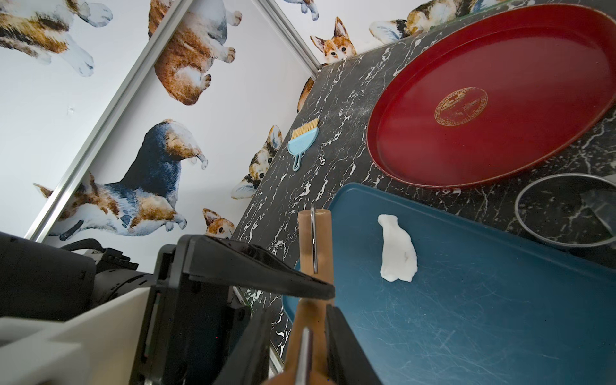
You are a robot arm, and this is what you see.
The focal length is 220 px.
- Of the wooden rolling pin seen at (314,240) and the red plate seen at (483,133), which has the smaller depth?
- The wooden rolling pin.
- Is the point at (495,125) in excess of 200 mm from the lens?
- yes
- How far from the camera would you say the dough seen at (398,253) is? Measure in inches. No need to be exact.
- I'd estimate 12 in.
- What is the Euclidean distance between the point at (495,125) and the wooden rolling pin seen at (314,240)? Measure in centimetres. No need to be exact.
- Approximately 34 cm.
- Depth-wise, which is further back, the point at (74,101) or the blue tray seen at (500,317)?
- Probably the point at (74,101).
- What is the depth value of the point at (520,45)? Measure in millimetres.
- The point at (520,45) sits about 328 mm away.
